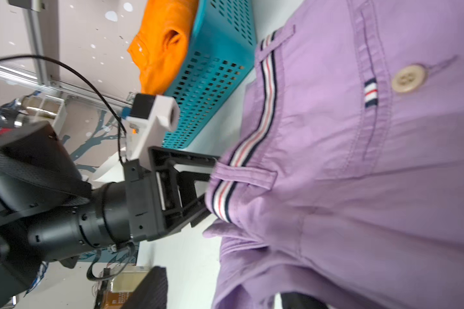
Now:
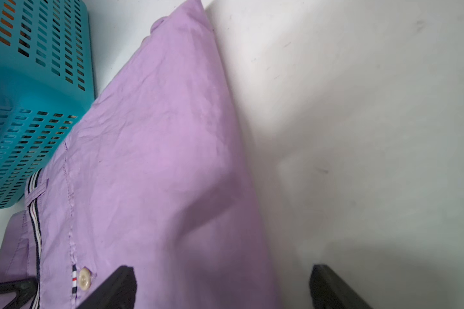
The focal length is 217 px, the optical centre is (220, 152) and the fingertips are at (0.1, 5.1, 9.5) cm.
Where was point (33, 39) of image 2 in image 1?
[225, 5]
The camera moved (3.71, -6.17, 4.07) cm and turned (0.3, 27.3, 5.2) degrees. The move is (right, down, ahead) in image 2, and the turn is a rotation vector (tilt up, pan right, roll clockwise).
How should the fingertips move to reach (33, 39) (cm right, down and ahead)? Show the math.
In image 1: (225, 5)
Lens distortion: small
With the camera's turn undone = (225, 5) rotated by (-0.3, -27.3, -5.2) degrees = (99, -7)
Shift in x = 99 - 33 = 66 px
Pixels from centre = 99 - 220 = -121 px
Depth = (focal length × move right - pixels from centre × move ahead) / shift = (217 × 3.71 - (-121) × 4.07) / 66 = (805.07 - (-492.47)) / 66 = 1297.54 / 66 = 19.7 cm
Right of the camera ≈ -17.1 cm
Down from the camera ≈ -9.6 cm
From the fingertips = (right, down, depth) - fingertips = (-17.1, -9.6, 19.7) - (0.1, 5.1, 9.5) = (-17.2, -14.7, 10.2) cm
Between the fingers? no
